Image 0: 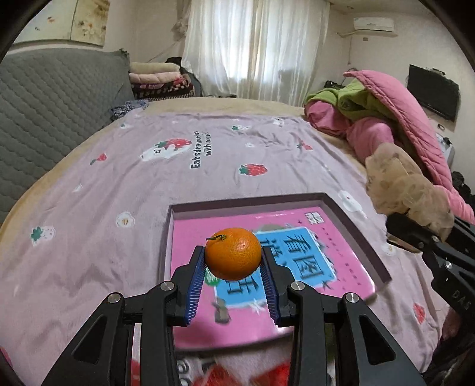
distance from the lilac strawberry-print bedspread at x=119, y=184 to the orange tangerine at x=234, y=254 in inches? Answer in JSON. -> {"value_in": 14.6}
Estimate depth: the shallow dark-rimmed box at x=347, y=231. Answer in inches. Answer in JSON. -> {"value_in": 11.1}
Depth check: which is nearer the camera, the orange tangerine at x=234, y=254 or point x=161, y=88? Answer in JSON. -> {"value": "orange tangerine at x=234, y=254"}
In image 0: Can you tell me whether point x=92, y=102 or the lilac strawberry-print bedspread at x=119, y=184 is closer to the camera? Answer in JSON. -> {"value": "lilac strawberry-print bedspread at x=119, y=184"}
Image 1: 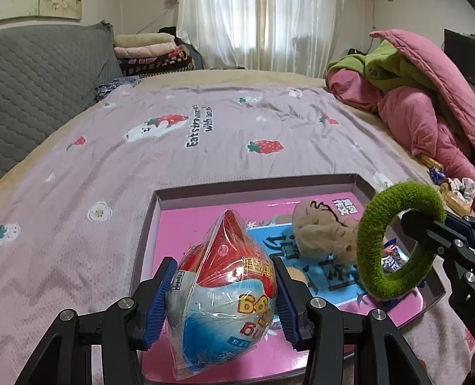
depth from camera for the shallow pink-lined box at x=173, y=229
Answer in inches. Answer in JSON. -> {"value_in": 9.7}
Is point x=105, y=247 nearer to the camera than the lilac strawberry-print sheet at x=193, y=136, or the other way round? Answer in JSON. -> {"value": "point x=105, y=247"}
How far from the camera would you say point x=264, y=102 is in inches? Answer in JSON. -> {"value_in": 24.9}
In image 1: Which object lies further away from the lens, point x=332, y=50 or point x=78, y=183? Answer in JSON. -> {"value": "point x=332, y=50"}
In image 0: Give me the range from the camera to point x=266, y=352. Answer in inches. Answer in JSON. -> {"value_in": 5.9}
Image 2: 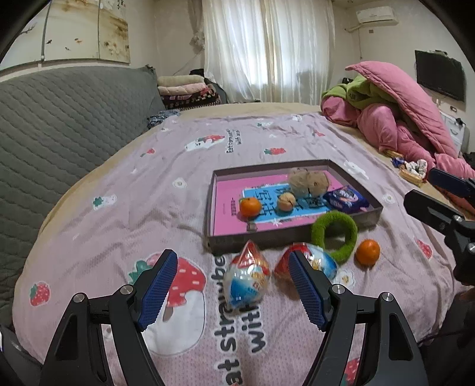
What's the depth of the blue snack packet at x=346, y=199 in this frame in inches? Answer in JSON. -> {"value_in": 11.2}
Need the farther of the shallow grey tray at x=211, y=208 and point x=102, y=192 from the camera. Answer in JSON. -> {"value": "point x=102, y=192"}
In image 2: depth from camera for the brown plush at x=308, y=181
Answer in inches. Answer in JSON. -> {"value_in": 12.6}
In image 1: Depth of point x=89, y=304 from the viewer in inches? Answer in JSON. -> {"value_in": 6.1}
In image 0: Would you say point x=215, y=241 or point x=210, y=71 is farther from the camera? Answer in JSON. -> {"value": "point x=210, y=71"}
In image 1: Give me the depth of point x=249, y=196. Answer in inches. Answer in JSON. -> {"value_in": 11.3}
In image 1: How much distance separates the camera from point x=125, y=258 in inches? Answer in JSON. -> {"value_in": 8.1}
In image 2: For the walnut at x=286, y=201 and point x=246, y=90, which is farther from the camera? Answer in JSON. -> {"value": "point x=246, y=90"}
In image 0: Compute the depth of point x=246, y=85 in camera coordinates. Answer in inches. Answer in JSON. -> {"value_in": 90.9}
